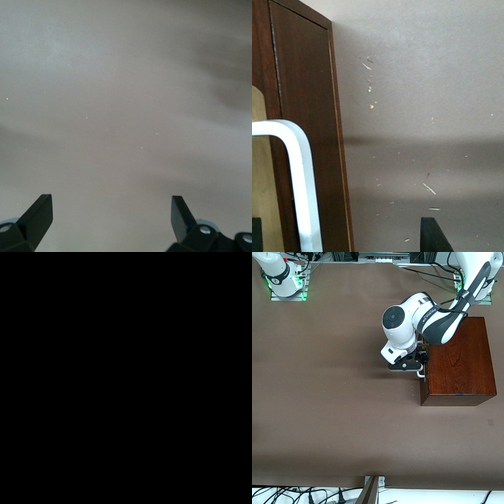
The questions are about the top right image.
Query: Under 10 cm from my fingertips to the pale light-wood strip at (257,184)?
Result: yes
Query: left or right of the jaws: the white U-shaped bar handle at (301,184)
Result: left
